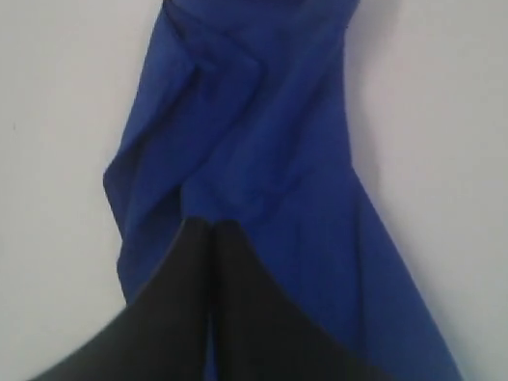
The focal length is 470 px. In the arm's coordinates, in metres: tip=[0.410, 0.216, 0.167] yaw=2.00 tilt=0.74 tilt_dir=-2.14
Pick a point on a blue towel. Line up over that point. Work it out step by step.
Blue towel: pixel (236, 129)
Spot straight below the gripper: (328, 253)
Gap right in the image ≈ -0.050 m
Gap up in the image ≈ 0.071 m
Image right, in the arm's axes = (cos(yaw), sin(yaw)) = (cos(2.00), sin(2.00)) = (-0.416, 0.909)
Image up, in the arm's axes = (-sin(yaw), cos(yaw)) = (-0.909, -0.416)
Move = gap right × image right + gap up × image up = -0.050 × (-0.416, 0.909) + 0.071 × (-0.909, -0.416) = (-0.044, -0.075) m
New position = tip + move = (0.410, 0.216) + (-0.044, -0.075) = (0.366, 0.141) m
Length of the move = √((-0.044)² + (-0.075)²) = 0.087 m
Already lined up (within 0.02 m)? 0.087 ≥ 0.02, so no
